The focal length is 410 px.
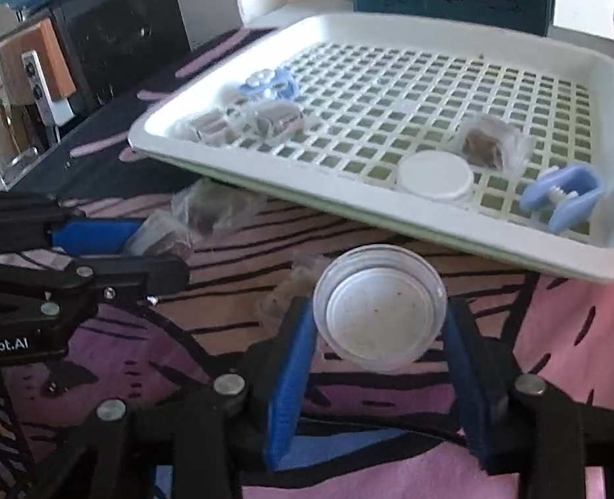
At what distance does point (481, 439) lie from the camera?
67mm

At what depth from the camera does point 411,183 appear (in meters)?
0.188

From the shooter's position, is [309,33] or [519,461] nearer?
[519,461]

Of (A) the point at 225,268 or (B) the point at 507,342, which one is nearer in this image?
(B) the point at 507,342

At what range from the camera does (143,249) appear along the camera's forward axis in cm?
17.7

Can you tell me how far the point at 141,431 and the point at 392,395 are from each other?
0.326 ft

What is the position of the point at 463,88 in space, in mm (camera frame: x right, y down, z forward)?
(116, -122, 272)

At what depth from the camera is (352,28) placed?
0.357 meters

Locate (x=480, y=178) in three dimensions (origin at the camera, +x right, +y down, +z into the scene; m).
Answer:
(0.093, -0.038, 0.201)

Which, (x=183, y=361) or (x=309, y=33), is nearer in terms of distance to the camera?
(x=183, y=361)

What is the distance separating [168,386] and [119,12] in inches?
19.44

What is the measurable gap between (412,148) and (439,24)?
6.80 inches

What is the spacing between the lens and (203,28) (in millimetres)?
568

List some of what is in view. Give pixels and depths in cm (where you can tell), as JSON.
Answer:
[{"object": "clear cup", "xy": [379, 308]}, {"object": "packet", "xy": [161, 236], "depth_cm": 17.6}]

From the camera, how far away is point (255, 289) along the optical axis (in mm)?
194

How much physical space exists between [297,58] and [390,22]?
9.7 cm

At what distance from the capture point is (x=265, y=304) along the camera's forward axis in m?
0.179

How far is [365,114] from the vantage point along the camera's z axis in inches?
10.35
